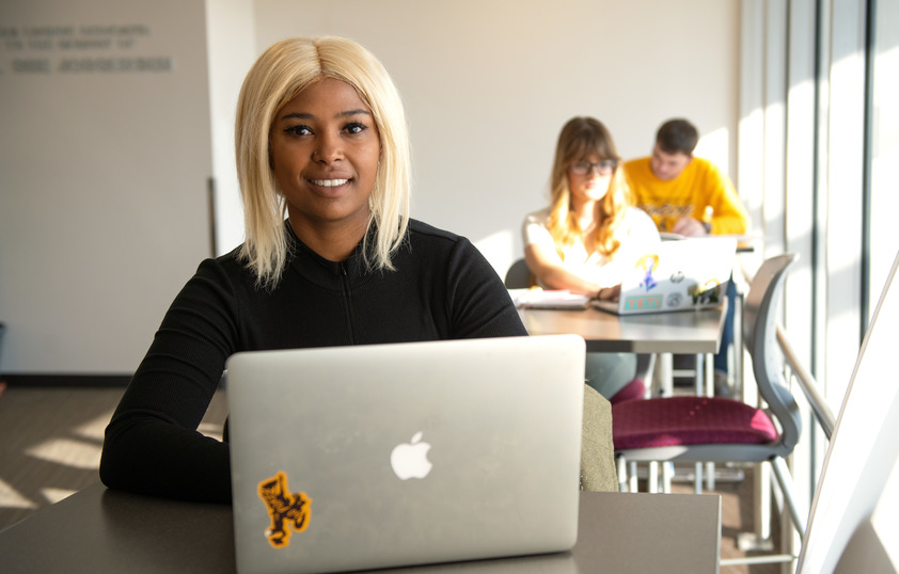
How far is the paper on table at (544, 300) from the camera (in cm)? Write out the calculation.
Endpoints: (510, 297), (589, 299)
True span ≈ 24.4 cm
Span in pixels = √((589 − 510)² + (299 − 297)²) = 79 px
Focal length ≈ 930 px
Distance from the camera = focal length × true span / span in pixels = 930 × 24.4 / 79 = 287.2 cm
